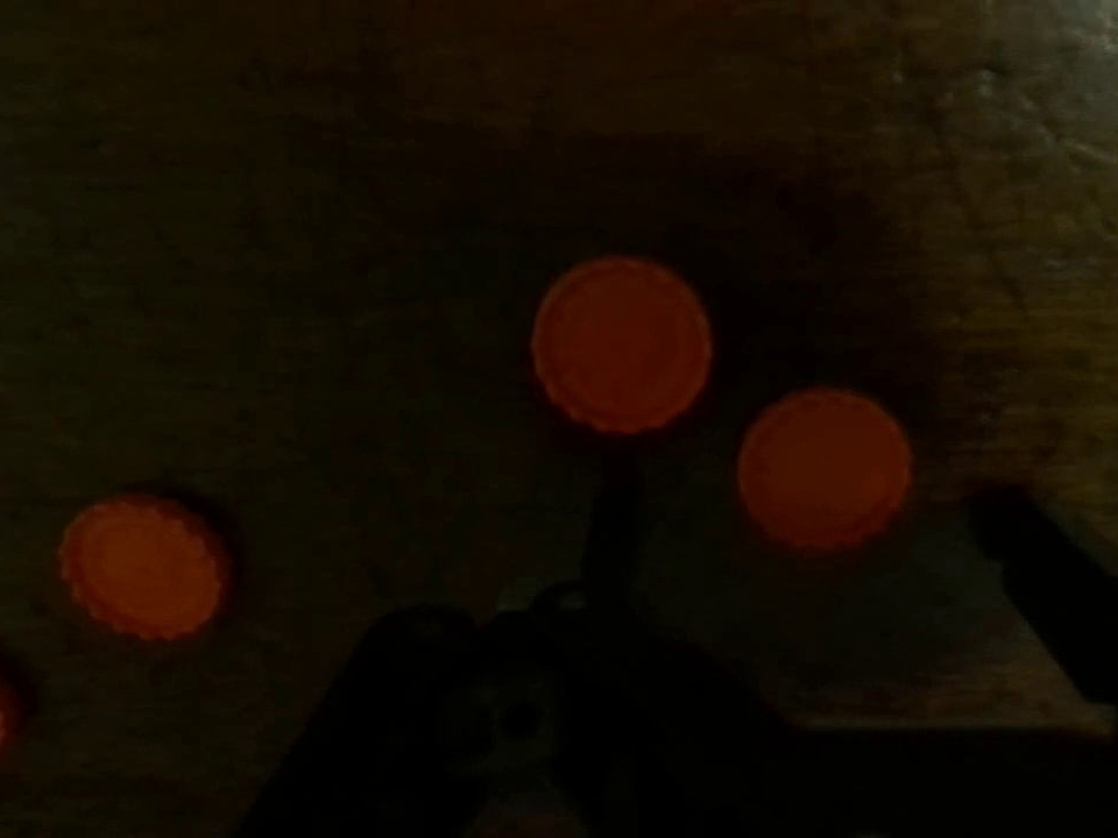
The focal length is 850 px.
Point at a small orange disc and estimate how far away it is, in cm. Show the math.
Pixel: (146, 566)
Edges: (65, 534), (223, 597)
Size in the image = √((223 - 65)² + (597 - 534)²) = 170 px
Real size ≈ 3.3 cm
Depth = focal length · real size / size in the image = 850 · 3.3 / 170 = 16.5 cm
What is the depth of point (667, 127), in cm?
13.7
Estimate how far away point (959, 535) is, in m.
0.166
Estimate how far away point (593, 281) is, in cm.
14.6
